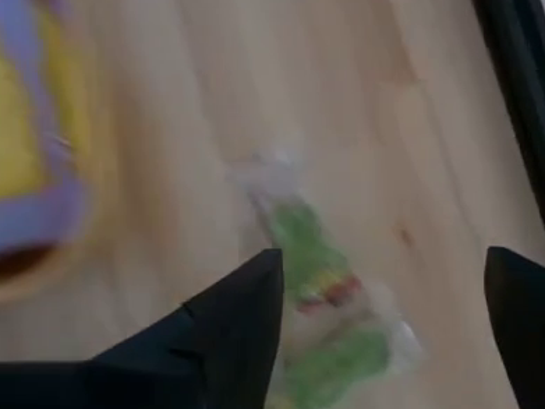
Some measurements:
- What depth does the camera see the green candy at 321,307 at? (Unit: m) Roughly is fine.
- About 0.18 m.
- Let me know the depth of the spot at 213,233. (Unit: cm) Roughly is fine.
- About 19 cm.
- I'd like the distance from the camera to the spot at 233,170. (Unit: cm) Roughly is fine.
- About 19 cm.
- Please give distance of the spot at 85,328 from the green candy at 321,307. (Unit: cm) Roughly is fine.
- About 9 cm.
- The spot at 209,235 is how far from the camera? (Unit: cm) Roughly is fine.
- About 19 cm.
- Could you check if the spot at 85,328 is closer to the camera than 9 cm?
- No.
